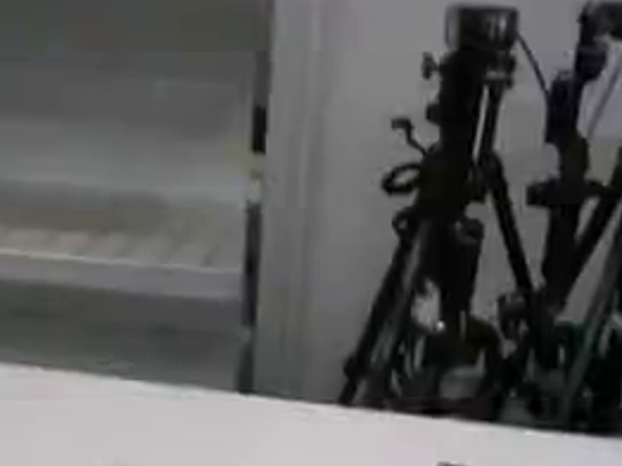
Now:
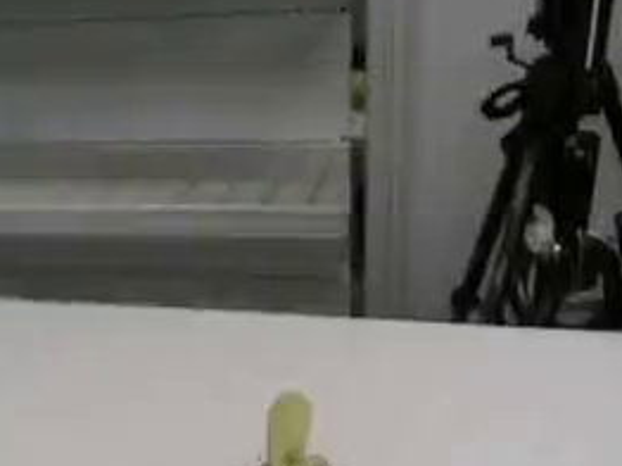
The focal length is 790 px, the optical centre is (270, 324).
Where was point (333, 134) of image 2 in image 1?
[232, 197]
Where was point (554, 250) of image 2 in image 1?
[438, 326]
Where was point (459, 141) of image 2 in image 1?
[357, 213]
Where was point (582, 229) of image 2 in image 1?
[465, 308]
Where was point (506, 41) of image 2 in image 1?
[405, 125]
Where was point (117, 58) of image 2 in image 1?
[28, 102]
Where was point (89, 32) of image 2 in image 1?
[1, 73]
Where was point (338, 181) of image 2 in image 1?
[234, 244]
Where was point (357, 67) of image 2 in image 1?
[257, 138]
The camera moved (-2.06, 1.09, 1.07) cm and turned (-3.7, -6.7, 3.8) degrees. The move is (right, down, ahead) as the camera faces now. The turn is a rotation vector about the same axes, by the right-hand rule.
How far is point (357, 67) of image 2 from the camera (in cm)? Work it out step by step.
Match in image 1: (257, 138)
Lens distortion: small
With the camera's turn undone = (257, 138) rotated by (3.7, 6.7, -3.8) degrees = (336, 81)
Shift in x = 336 − 357 = -21 px
Pixels from centre = 336 − 270 = 66 px
Depth = (focal length × move right − pixels from centre × move ahead) ÷ shift = (790 × (-2.06) − 66 × 1.07) ÷ (-21) = (-1627.4 − 70.62) ÷ (-21) = -1698.02 ÷ (-21) = 80.9 cm
